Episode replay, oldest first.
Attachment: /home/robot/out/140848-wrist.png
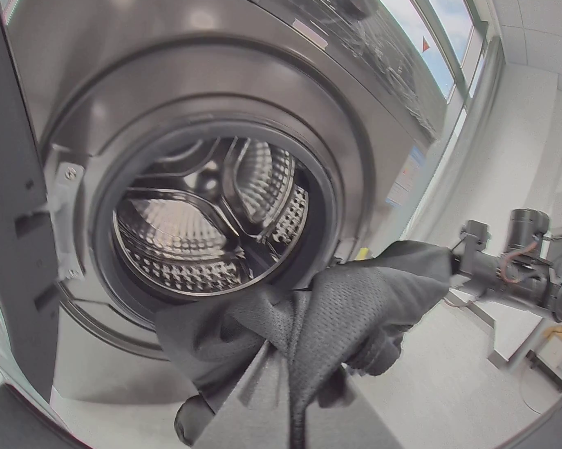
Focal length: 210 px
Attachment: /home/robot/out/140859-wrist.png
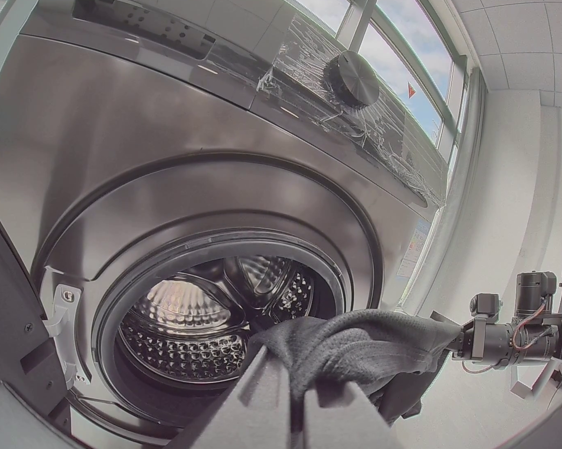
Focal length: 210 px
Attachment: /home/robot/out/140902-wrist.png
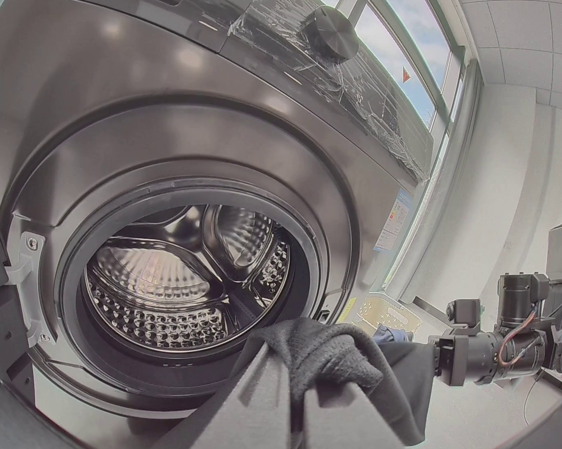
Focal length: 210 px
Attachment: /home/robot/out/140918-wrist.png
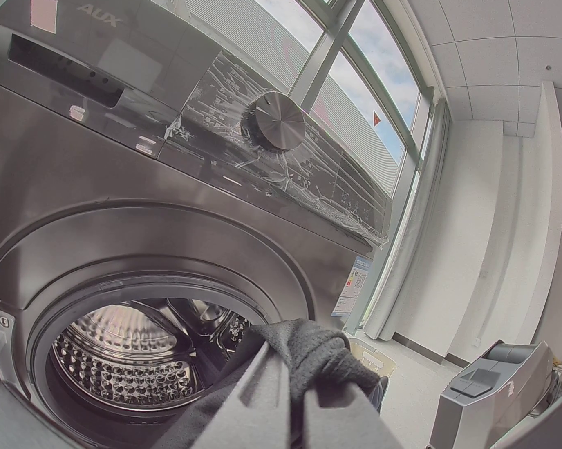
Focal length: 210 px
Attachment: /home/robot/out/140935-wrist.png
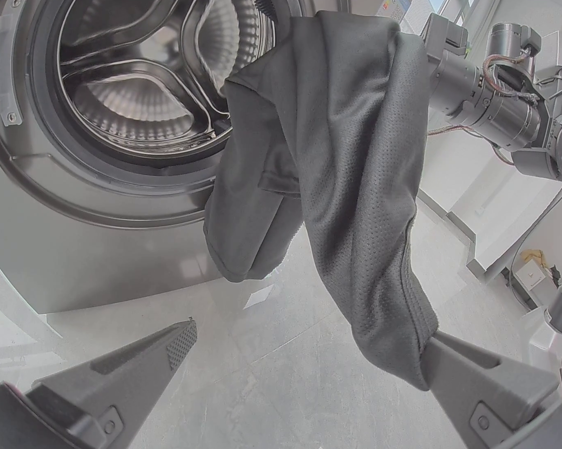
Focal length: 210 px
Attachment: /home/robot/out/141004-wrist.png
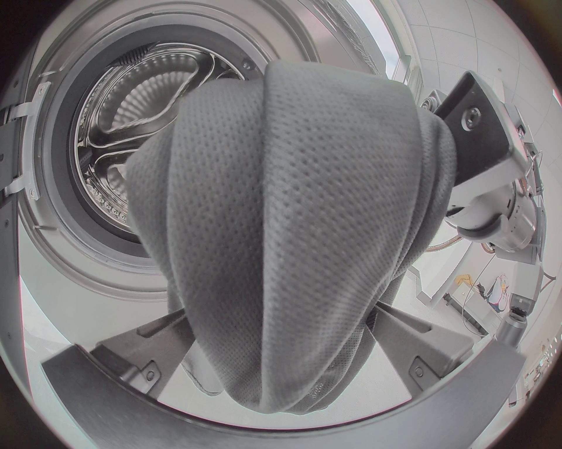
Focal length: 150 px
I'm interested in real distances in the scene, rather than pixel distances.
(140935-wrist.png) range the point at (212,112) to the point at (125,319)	0.517 m
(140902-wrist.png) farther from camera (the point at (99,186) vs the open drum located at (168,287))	the open drum located at (168,287)
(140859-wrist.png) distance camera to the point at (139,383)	0.211 m
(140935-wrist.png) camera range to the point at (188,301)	0.414 m
